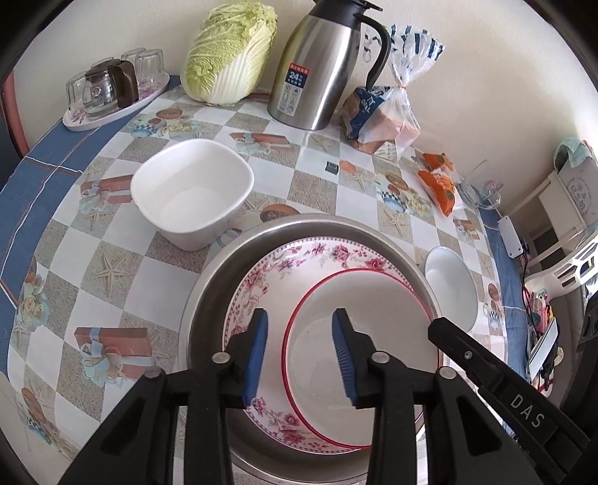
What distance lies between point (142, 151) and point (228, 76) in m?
0.18

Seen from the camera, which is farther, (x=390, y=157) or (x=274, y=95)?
(x=390, y=157)

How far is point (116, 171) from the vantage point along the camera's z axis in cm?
22.6

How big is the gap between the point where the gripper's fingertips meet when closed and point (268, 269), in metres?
0.06

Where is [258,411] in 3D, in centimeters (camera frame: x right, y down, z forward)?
(-2.7, 10.4, 12.6)

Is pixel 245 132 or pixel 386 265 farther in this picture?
pixel 245 132

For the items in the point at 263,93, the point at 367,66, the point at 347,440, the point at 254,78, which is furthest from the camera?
the point at 263,93

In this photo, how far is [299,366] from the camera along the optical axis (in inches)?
6.66

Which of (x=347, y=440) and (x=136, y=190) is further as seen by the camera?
(x=136, y=190)

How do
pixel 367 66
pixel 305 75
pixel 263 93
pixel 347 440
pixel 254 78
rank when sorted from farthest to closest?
pixel 263 93 → pixel 367 66 → pixel 254 78 → pixel 305 75 → pixel 347 440

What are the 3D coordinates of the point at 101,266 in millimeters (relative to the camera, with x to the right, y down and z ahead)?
(-209, 10, 176)

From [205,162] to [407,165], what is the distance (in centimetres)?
40.1

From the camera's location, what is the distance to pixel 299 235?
0.19m

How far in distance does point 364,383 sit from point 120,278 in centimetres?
23.2

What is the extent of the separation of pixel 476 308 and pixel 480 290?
0.477ft

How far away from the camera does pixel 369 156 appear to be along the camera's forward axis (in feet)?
1.26

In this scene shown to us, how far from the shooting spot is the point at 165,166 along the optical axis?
0.20 m

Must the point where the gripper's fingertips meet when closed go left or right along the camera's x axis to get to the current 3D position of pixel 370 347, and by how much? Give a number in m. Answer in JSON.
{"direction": "right", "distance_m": 0.030}

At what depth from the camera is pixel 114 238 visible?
19.4 centimetres

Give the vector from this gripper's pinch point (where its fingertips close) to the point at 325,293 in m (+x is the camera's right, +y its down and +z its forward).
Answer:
(0.018, -0.011, 0.016)

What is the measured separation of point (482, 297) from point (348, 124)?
1.369 ft

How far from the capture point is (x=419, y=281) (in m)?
0.21

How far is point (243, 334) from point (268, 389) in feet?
0.27

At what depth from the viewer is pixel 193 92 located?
11.49 inches

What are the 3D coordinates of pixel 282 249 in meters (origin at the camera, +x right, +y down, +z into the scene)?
(-0.012, -0.006, 0.180)

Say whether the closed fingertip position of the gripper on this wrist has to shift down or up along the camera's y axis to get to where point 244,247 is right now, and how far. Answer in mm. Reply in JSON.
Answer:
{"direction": "up", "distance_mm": 42}

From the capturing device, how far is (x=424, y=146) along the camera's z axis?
0.48 meters
